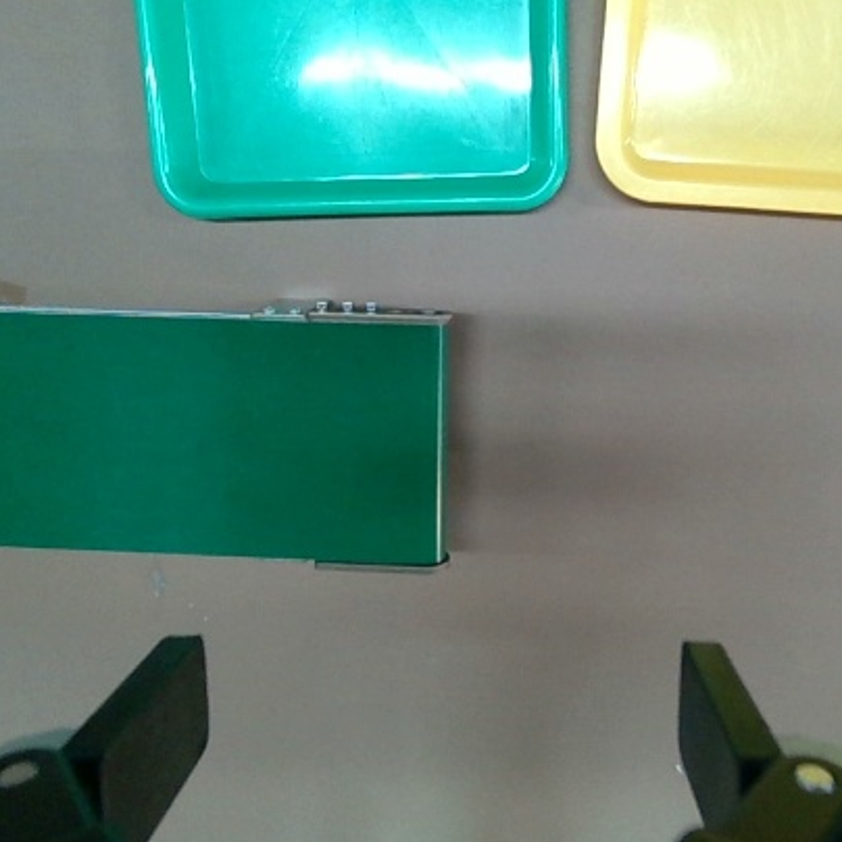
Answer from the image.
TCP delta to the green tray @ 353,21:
Left by 0.08m; up by 0.23m; forward by 0.36m
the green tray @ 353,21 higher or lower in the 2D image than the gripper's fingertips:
Higher
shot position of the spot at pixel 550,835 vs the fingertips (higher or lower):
Lower
